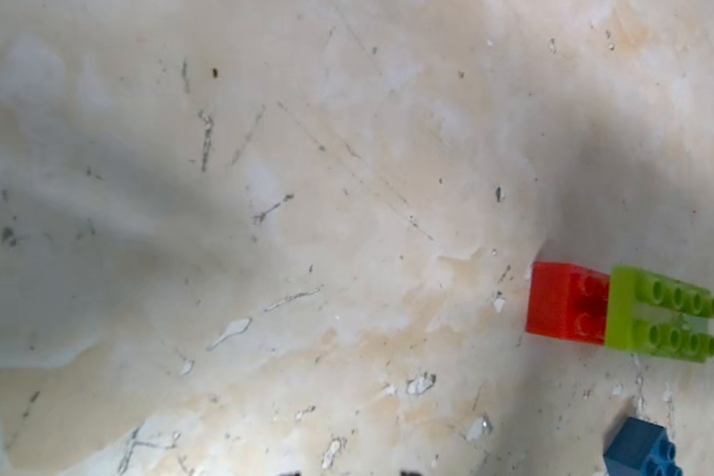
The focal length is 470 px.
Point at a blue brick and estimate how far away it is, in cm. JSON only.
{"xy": [639, 458], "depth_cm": 24.4}
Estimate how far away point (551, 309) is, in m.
0.21
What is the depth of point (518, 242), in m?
0.22
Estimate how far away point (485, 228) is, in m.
0.21
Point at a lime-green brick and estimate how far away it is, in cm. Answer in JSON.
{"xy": [662, 311], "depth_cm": 19.6}
